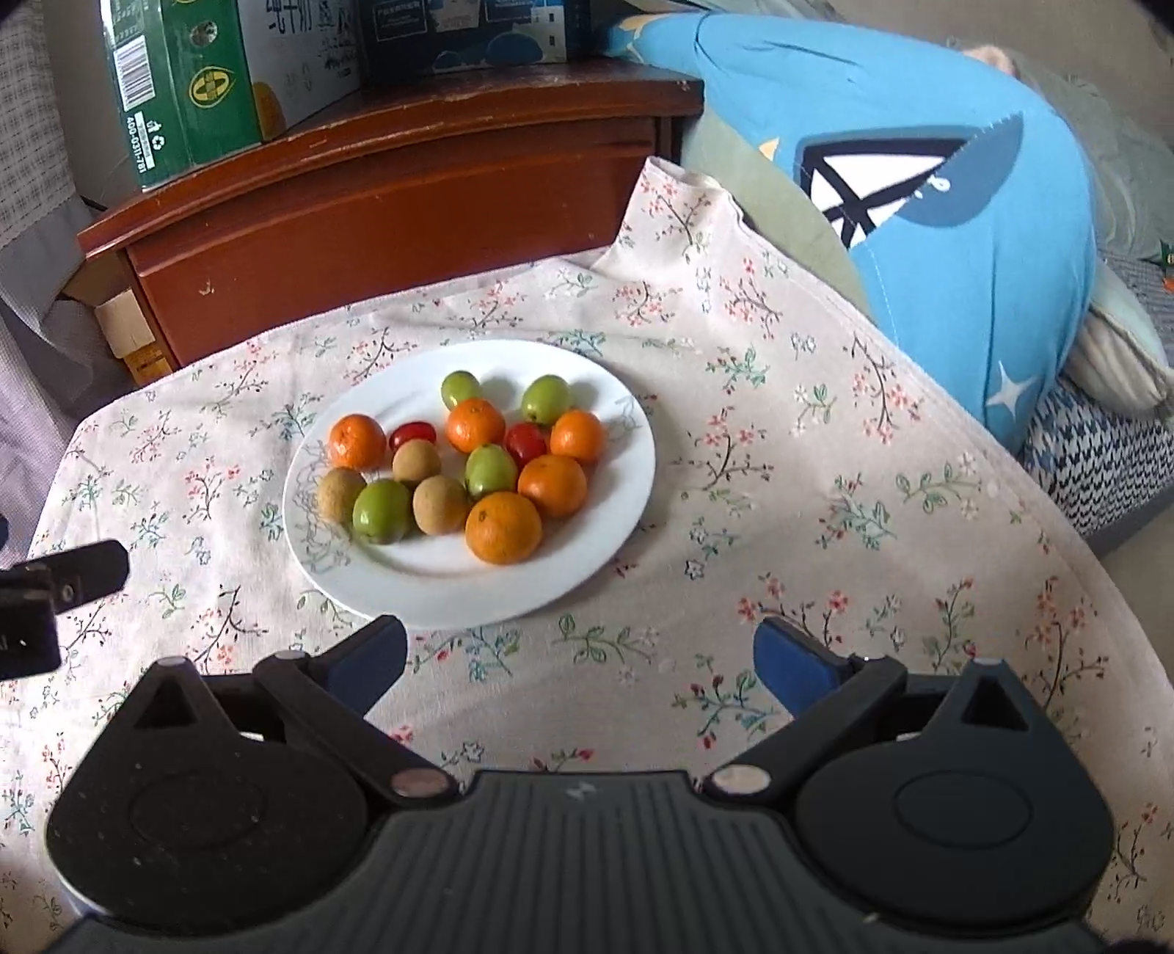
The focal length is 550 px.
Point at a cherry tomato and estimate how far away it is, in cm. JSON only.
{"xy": [409, 432], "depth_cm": 29.3}
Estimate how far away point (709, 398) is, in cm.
33.2
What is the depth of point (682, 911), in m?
0.037
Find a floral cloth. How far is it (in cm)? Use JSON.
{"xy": [825, 492], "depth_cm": 27.9}
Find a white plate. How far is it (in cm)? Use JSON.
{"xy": [425, 581], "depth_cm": 24.8}
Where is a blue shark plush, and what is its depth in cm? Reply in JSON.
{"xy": [952, 183], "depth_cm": 15.5}
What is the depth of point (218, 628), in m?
0.238
